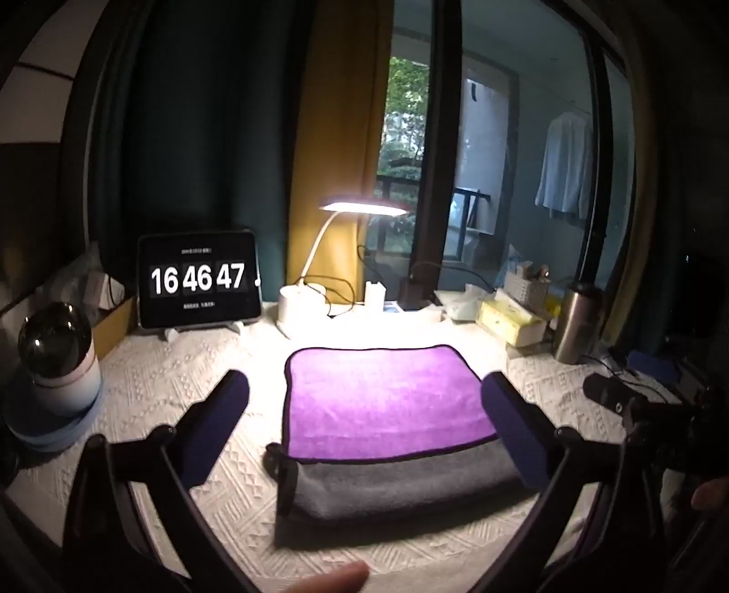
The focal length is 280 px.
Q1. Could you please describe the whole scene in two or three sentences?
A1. A table covered with a white patterned cloth stands by a window, with a purple and grey cloth lying partly folded under a lit lamp. A screen showing the time is on the left, and a tissue box and a metallic bottle are on the right. Dark gripper jaws reach in from the bottom, and a pale shirt hangs beyond the glass.

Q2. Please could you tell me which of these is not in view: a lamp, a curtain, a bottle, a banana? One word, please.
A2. Banana

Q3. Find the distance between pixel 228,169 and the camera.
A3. Depth: 46.6 centimeters.

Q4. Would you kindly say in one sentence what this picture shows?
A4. It shows dark gripper jaws on either side of a partly folded purple and grey cloth on a lamp-lit table beside a window.

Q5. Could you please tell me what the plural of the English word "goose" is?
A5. It is "geese".

